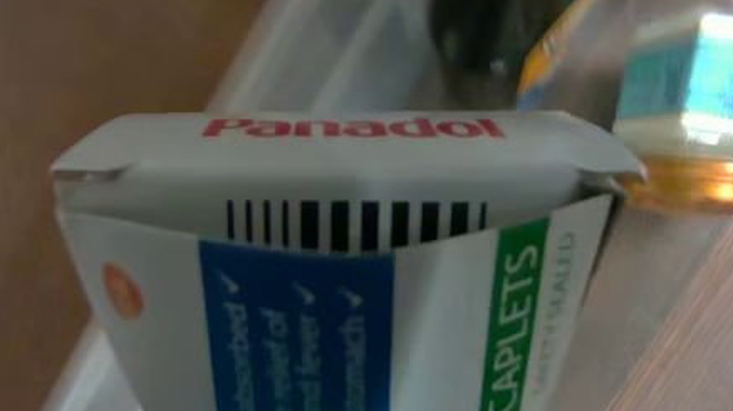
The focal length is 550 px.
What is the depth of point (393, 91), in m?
0.20
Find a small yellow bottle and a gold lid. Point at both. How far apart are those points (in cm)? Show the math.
Small yellow bottle: pixel (712, 64), depth: about 13.9 cm
Gold lid: pixel (693, 183), depth: about 14.1 cm
Gap in the image plane: about 3.1 cm
Depth gap = 14.1 - 13.9 = 0.2 cm
Total distance = sqrt(gap in the image plane^2 + depth gap^2) = sqrt(3.1^2 + 0.2^2) = 3.1 cm
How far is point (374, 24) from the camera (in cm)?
20.2
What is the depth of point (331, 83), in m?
0.20
